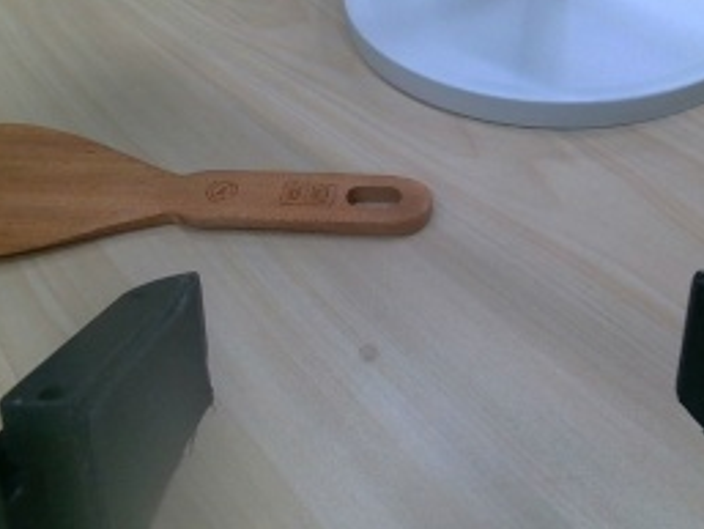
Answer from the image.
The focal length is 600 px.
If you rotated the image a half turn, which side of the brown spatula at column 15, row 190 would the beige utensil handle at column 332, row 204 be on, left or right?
left
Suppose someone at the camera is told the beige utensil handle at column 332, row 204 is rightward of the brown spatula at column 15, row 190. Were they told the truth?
yes
